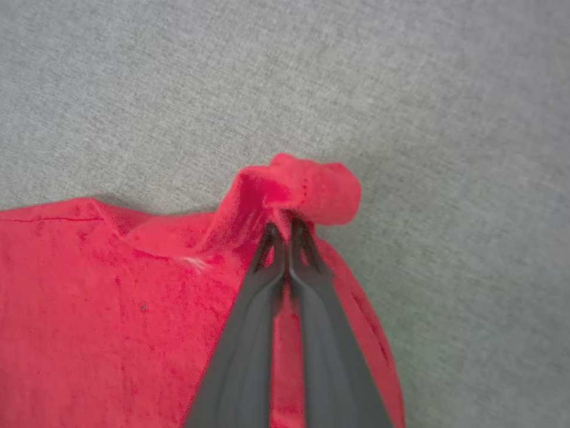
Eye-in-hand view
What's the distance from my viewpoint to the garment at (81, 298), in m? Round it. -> About 0.14 m
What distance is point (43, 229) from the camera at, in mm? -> About 139 mm
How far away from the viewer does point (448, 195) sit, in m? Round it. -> About 0.12 m
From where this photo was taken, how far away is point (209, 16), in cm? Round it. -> About 13 cm
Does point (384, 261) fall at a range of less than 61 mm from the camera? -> No
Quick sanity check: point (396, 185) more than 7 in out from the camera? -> No
